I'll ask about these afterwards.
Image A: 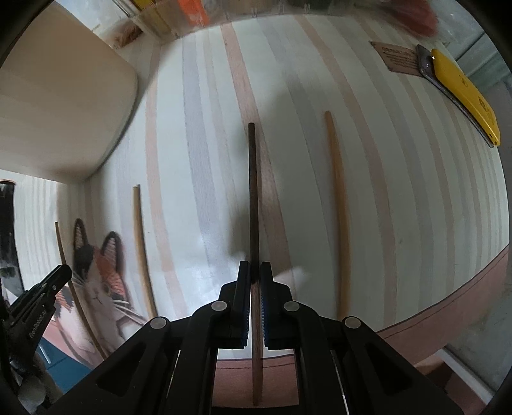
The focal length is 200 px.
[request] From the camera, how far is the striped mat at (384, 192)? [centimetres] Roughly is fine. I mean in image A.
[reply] 11 centimeters
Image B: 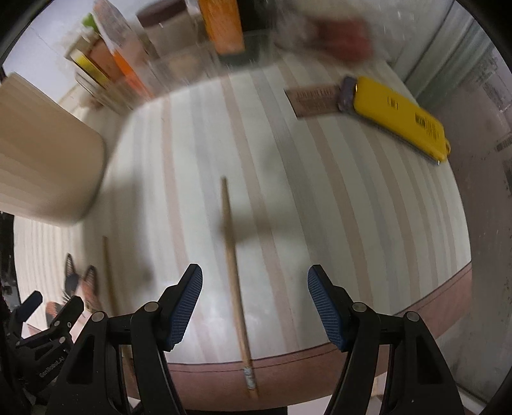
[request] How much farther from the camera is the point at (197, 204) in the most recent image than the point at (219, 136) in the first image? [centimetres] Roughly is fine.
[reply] 5 centimeters
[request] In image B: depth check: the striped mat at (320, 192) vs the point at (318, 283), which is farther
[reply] The striped mat at (320, 192)
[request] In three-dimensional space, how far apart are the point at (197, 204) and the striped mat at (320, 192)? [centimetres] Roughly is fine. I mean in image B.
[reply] 11 centimeters
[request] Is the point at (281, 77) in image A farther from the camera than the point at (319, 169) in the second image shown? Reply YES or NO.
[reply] NO
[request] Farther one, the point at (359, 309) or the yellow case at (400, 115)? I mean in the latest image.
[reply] The yellow case at (400, 115)
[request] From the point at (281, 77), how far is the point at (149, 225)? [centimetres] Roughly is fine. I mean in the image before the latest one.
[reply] 15 centimeters
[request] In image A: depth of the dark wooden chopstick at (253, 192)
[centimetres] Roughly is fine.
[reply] 12 centimeters
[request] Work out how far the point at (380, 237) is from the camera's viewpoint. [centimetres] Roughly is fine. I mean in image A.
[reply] 11 centimeters
